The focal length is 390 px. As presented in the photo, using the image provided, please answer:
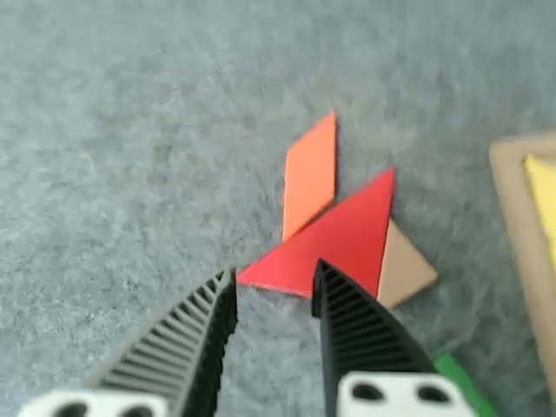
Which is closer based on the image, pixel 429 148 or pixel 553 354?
pixel 553 354

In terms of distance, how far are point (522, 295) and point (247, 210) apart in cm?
12.4

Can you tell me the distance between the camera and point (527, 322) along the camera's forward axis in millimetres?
157

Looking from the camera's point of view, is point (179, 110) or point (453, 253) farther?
point (179, 110)

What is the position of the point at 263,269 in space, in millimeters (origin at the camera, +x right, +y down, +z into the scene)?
(-7, 27, 186)

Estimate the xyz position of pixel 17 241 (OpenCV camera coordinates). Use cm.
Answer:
(-14.9, 1.7, 22.5)

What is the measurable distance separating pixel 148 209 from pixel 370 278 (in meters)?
0.117

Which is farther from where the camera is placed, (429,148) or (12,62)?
(12,62)

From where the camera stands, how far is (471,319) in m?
0.162

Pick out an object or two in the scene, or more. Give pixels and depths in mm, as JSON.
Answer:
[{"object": "tan triangle", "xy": [404, 270], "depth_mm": 171}, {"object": "red triangle", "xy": [343, 239], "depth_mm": 179}, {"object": "orange parallelogram", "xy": [310, 176], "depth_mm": 187}]

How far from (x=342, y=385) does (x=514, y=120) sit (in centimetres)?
15.0

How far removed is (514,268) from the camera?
0.162m

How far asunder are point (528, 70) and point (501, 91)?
0.58 inches

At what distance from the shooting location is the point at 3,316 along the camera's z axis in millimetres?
218

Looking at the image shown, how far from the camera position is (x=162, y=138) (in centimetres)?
21.1

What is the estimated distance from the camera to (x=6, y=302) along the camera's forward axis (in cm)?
21.9

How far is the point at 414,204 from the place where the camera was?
17.5cm

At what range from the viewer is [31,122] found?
0.240 meters
